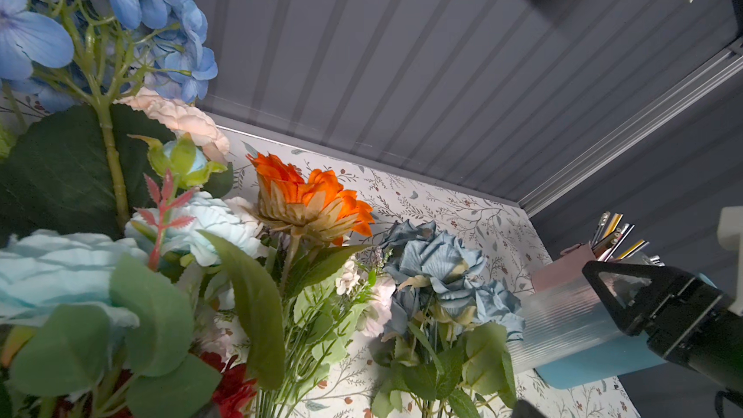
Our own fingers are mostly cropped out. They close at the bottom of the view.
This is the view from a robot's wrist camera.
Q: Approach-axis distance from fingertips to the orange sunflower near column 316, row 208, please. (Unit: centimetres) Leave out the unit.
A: 12.2
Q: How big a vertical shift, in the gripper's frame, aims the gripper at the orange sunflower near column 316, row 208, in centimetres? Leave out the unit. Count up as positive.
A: 2.4
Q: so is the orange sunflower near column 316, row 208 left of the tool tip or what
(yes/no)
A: Yes.
